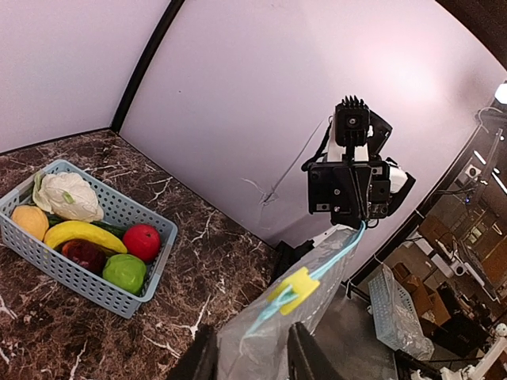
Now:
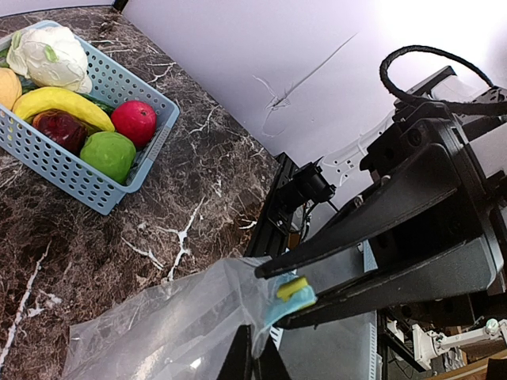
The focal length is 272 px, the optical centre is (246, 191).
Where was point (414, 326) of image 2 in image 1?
[442, 370]
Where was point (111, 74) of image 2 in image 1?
[117, 202]
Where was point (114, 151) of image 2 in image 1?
[129, 270]
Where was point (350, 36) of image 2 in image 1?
[317, 125]
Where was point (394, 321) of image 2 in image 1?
[418, 371]
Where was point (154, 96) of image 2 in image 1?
[155, 219]
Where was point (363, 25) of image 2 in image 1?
[326, 111]
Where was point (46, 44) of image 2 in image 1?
[64, 190]
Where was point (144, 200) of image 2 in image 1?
[159, 304]
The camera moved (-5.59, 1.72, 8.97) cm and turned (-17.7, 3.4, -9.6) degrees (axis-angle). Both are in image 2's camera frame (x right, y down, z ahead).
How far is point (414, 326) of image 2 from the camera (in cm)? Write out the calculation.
In image 1: (442, 370)
Lens distortion: too large to triangulate
Depth ≈ 78.8 cm
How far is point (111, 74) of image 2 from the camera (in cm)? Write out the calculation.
In image 1: (117, 202)
Lens distortion: too large to triangulate
Depth ≈ 38.1 cm
